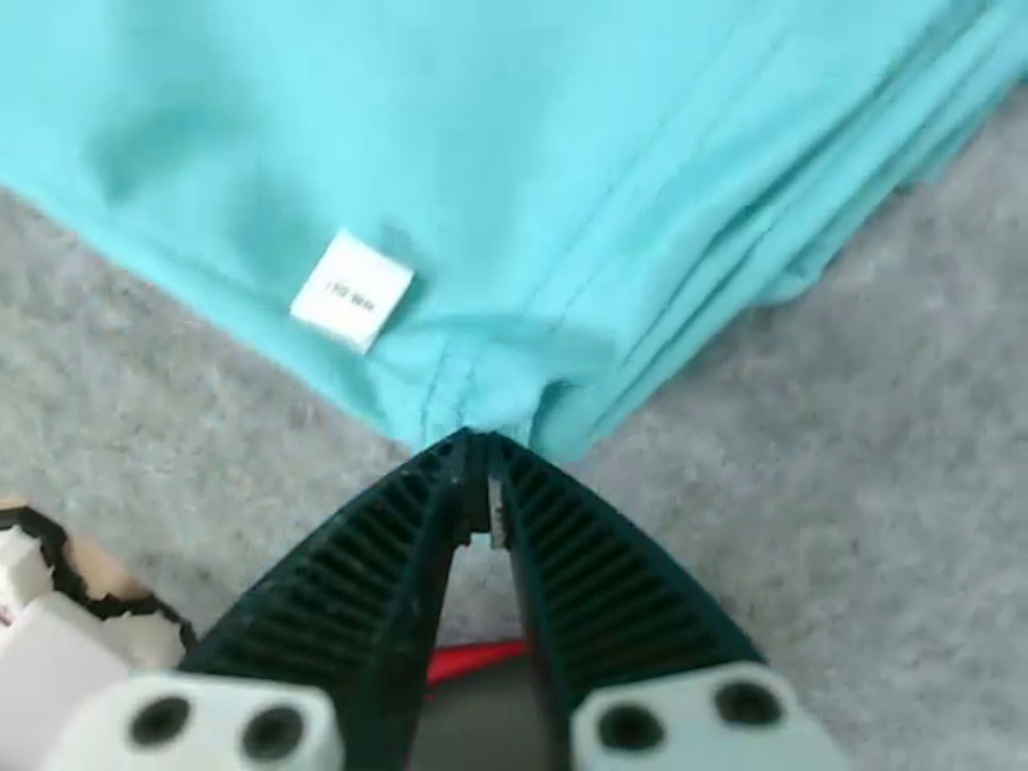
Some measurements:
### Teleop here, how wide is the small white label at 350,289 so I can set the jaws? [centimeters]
Approximately 1.9 centimeters.

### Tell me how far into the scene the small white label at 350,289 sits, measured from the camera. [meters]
Looks like 0.152 meters.

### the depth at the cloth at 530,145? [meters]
Looks like 0.133 meters.

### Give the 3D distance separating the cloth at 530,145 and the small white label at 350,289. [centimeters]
They're about 4.8 centimeters apart.

